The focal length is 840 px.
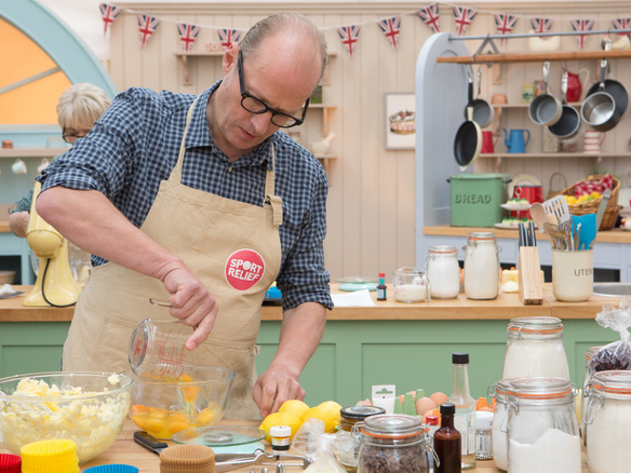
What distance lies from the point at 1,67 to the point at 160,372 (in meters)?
5.38

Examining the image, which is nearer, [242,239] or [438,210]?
[242,239]

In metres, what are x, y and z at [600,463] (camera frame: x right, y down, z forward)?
(0.43, 0.34, 1.26)

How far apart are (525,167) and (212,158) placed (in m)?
5.93

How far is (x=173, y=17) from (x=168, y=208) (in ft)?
19.5

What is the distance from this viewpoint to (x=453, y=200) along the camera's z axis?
534 centimetres

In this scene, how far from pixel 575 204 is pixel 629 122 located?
2.78m

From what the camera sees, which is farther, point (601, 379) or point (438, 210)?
point (438, 210)

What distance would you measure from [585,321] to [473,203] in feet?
7.51

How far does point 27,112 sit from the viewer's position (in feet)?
21.0

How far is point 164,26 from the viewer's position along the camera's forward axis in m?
7.36

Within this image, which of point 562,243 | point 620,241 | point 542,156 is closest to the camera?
point 562,243

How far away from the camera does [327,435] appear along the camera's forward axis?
55.7 inches

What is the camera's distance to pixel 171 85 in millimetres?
7394

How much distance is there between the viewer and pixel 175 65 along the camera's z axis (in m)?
7.40

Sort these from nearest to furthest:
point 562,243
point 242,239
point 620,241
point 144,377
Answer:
point 144,377, point 242,239, point 562,243, point 620,241

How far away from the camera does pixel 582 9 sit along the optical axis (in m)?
7.23

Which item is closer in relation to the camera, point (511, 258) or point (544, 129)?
point (511, 258)

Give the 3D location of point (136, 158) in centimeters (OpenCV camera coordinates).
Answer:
(-38, -17, 182)

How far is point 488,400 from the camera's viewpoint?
187 cm

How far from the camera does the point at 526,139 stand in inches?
281

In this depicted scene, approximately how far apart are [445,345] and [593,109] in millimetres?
3013

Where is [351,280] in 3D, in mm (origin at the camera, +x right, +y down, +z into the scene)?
(160, 194, 3719)
